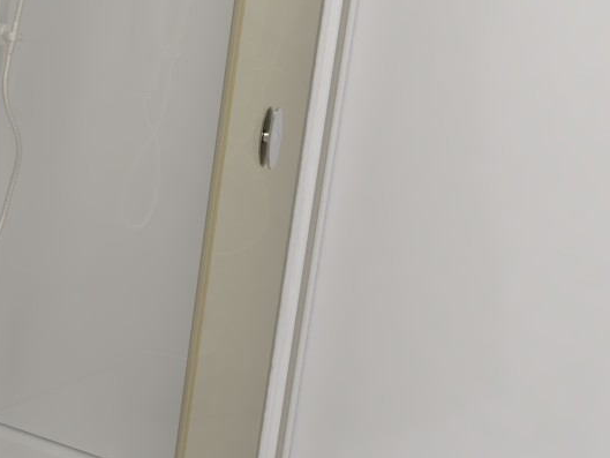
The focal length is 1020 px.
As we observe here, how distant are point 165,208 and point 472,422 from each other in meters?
0.83

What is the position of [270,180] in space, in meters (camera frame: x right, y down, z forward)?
(-0.06, -0.09, 1.85)

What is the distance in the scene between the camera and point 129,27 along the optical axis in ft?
7.66

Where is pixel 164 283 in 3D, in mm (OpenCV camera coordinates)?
(-328, 126, 2367)

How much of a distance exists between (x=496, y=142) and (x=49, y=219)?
1.10 meters

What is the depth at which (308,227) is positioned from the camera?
6.50ft

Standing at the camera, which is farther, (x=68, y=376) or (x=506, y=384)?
(x=68, y=376)

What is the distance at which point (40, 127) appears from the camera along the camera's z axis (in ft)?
8.06

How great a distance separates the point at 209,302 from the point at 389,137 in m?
0.59

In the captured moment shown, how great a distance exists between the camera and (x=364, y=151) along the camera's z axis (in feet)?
7.10

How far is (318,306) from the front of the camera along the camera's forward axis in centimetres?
224

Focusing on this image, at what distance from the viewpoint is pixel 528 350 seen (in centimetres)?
208

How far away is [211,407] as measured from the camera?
1843 mm

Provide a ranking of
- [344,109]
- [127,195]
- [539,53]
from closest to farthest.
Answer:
[539,53]
[344,109]
[127,195]

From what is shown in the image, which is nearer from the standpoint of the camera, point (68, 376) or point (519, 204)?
point (519, 204)

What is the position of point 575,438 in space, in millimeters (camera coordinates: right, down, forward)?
(534, 415, 2058)

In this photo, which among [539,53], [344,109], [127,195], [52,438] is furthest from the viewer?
[52,438]

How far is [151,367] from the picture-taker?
2.40 m

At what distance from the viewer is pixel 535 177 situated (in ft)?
6.68

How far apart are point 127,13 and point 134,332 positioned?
0.75m

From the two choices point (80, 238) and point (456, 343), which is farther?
point (80, 238)

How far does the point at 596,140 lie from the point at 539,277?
0.29 m

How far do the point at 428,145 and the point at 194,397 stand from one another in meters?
0.72
